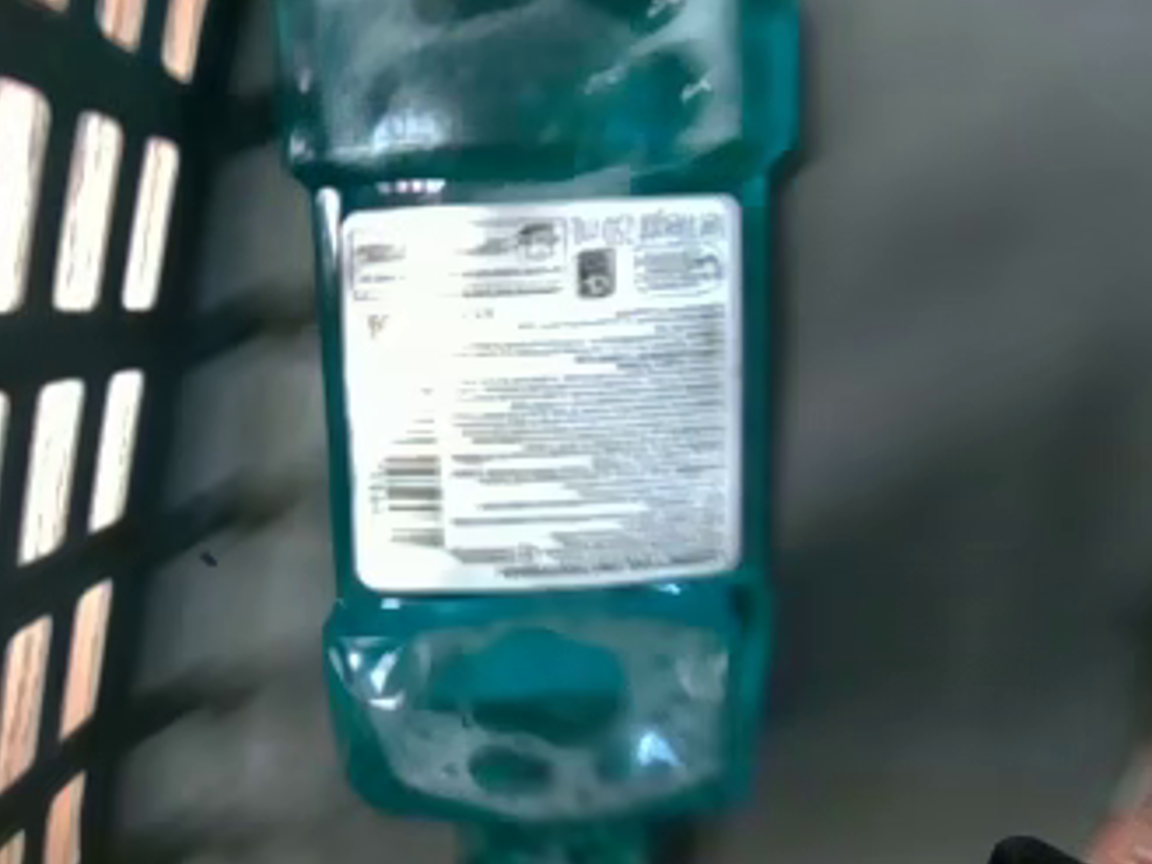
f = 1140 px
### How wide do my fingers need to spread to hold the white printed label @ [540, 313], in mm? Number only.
65

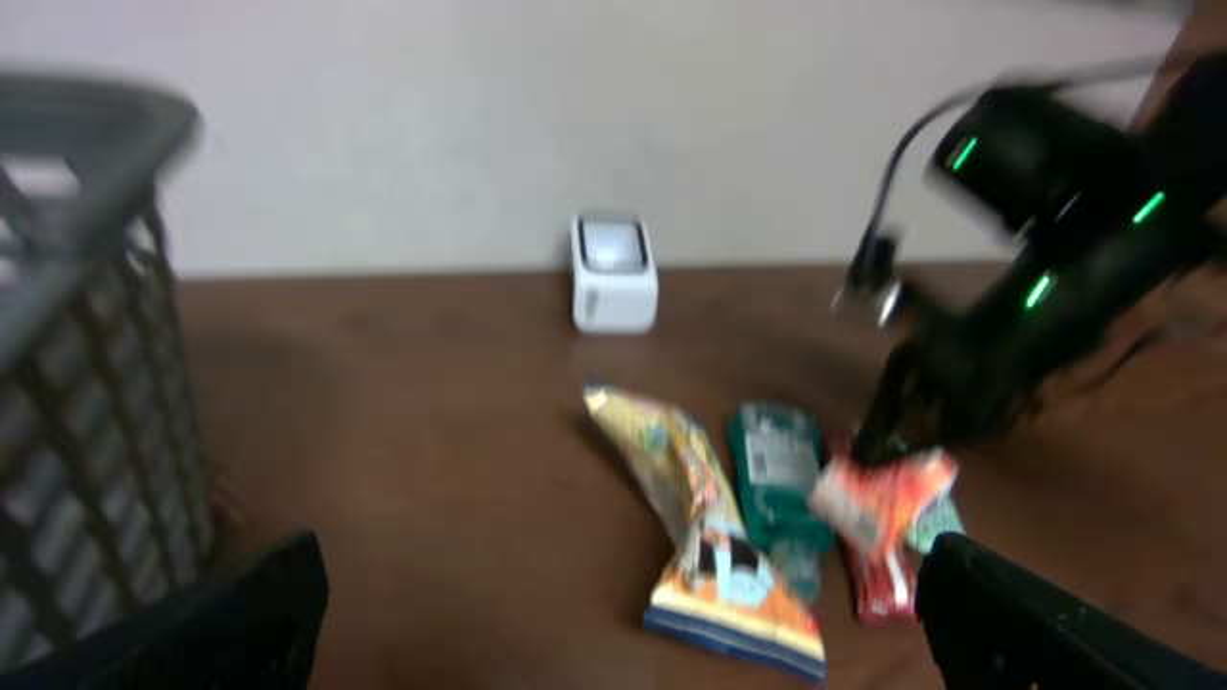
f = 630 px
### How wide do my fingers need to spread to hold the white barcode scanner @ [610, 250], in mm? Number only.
86

